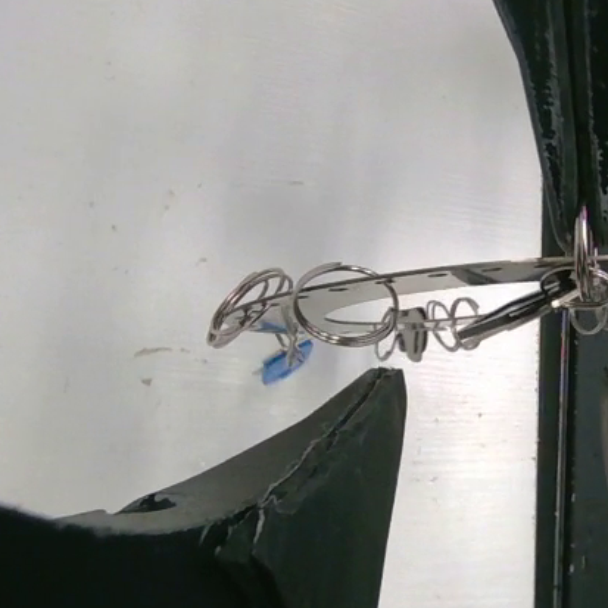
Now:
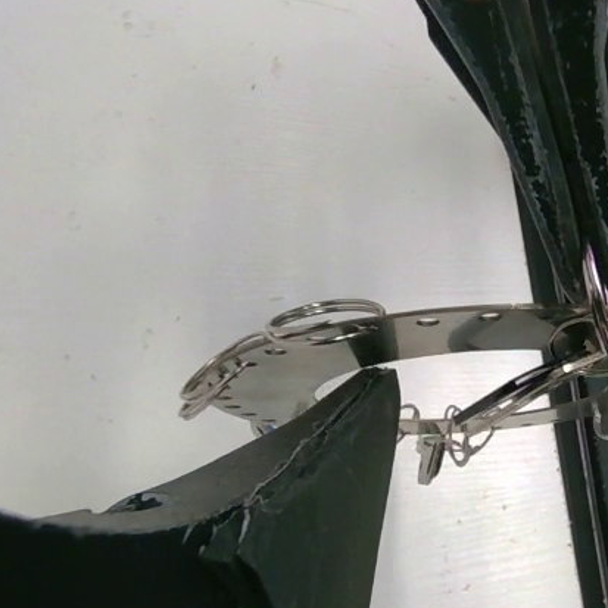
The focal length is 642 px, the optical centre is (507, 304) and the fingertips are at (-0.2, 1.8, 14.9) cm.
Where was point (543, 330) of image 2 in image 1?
[536, 273]
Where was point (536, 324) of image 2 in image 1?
[531, 270]
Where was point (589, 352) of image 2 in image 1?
[576, 286]
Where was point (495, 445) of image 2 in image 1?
[482, 355]
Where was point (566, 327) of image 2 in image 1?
[556, 271]
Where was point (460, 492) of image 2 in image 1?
[441, 393]
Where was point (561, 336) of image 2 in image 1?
[552, 277]
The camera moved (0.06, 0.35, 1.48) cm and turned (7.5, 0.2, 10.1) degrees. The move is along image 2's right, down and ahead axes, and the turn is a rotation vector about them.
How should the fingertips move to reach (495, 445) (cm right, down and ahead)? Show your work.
Match in image 1: (482, 355)
Lens distortion: small
Without the rotation = (482, 355) rotated by (-7.5, -0.2, -10.1) degrees = (496, 444)
Parallax in x = 496 − 495 = 1 px, too small to triangulate
Depth ≈ 39.4 cm
Right of the camera = (x − centre x) × depth ÷ focal length = (495 − 507) × 39.4 ÷ 642 = -0.7 cm
Down from the camera = (y − centre y) × depth ÷ focal length = (445 − 304) × 39.4 ÷ 642 = 8.7 cm
Offset = (right, down, depth) − fingertips = (-0.7, 8.7, 39.4) − (-0.2, 1.8, 14.9) = (-0.5, 6.9, 24.5) cm
Would the fingertips close on that exact spot? no
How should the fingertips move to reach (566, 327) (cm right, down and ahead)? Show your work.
Match in image 1: (556, 271)
Lens distortion: too large to triangulate
Depth ≈ 13.2 cm
Right of the camera = (x − centre x) × depth ÷ focal length = (566 − 507) × 13.2 ÷ 642 = 1.2 cm
Down from the camera = (y − centre y) × depth ÷ focal length = (327 − 304) × 13.2 ÷ 642 = 0.5 cm
Offset = (right, down, depth) − fingertips = (1.2, 0.5, 13.2) − (-0.2, 1.8, 14.9) = (1.4, -1.3, -1.7) cm
Would the fingertips close on that exact spot? no
